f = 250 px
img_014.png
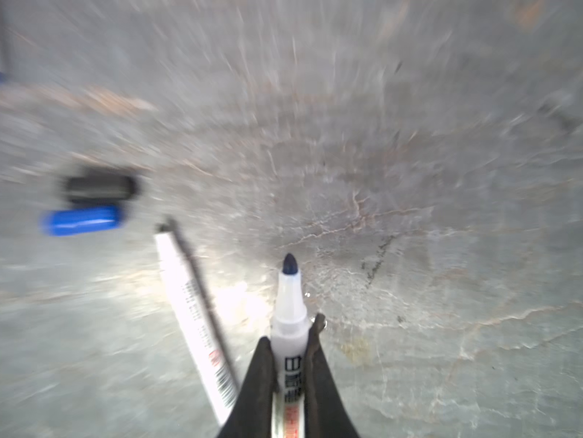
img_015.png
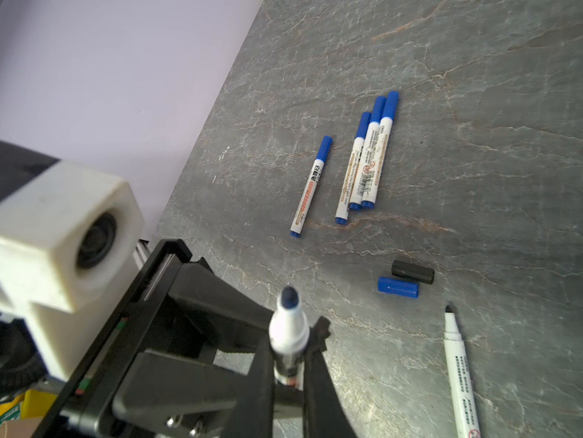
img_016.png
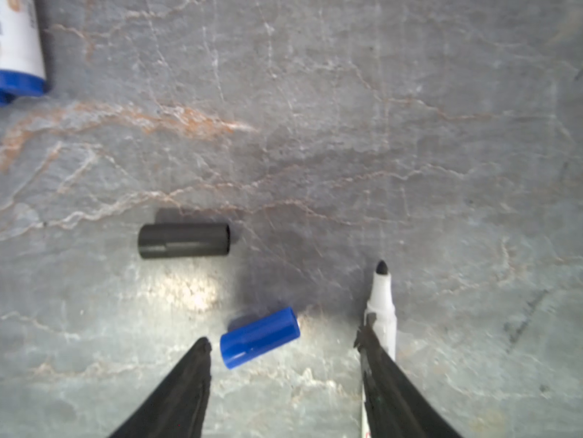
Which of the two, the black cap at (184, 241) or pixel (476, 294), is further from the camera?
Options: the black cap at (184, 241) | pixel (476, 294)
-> pixel (476, 294)
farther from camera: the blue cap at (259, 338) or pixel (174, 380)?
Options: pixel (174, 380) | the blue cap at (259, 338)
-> the blue cap at (259, 338)
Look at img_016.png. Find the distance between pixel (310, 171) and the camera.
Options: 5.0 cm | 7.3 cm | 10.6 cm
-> 10.6 cm
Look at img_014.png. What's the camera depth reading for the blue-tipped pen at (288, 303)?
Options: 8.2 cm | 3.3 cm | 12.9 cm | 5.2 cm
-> 8.2 cm
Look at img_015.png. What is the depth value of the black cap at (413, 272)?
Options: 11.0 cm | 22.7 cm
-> 22.7 cm
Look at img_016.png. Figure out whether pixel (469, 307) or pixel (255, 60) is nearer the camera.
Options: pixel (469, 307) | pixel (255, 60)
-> pixel (255, 60)
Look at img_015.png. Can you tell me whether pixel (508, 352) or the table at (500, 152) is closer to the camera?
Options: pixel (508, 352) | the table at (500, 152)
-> pixel (508, 352)
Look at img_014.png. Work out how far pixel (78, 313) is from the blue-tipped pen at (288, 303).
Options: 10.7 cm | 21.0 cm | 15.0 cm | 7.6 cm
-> 15.0 cm
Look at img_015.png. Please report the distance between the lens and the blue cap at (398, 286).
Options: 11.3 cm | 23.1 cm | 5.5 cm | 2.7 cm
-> 23.1 cm
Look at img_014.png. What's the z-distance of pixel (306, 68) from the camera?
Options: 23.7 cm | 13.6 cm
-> 13.6 cm
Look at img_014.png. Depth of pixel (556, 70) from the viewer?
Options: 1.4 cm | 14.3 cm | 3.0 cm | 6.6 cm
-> 14.3 cm
